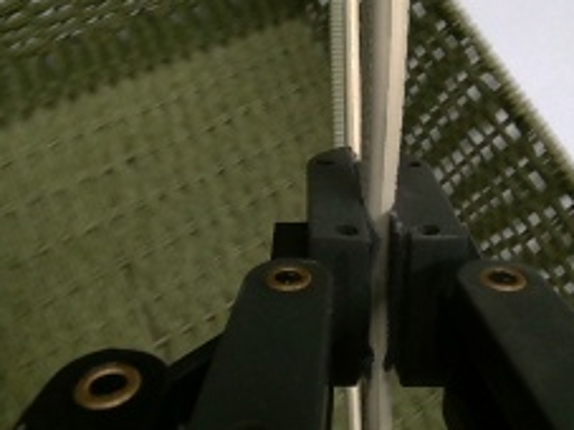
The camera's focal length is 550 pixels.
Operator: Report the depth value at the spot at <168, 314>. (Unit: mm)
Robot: I'd say 295 mm.
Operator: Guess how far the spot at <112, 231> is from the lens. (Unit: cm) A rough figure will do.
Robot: I'd estimate 31 cm.
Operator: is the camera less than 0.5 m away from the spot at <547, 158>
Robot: Yes.
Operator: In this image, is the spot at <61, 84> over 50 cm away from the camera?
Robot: No.
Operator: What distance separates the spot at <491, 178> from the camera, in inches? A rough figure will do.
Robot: Roughly 10 in from the viewpoint.
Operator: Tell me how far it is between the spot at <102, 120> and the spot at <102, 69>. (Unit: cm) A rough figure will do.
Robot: Looks like 3 cm.
